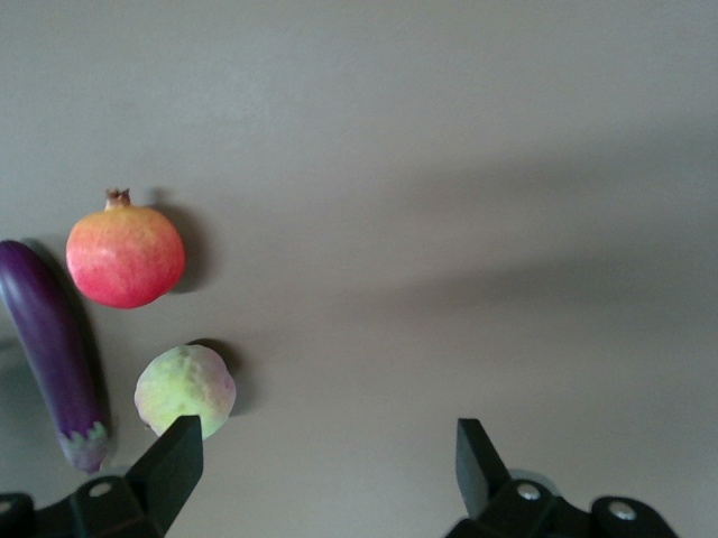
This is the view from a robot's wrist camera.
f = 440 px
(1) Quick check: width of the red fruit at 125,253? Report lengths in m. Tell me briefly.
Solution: The red fruit at 125,253 is approximately 0.07m in width.
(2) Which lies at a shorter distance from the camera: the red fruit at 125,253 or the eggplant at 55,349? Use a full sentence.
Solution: In this photo, of the red fruit at 125,253 and the eggplant at 55,349, the one closer to the camera is the red fruit.
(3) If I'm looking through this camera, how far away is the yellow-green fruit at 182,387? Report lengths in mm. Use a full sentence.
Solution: The distance between the lens and the yellow-green fruit at 182,387 is 331mm.
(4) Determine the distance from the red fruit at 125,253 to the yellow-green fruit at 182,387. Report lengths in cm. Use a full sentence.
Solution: The vector from the red fruit at 125,253 to the yellow-green fruit at 182,387 has a length of 11cm.
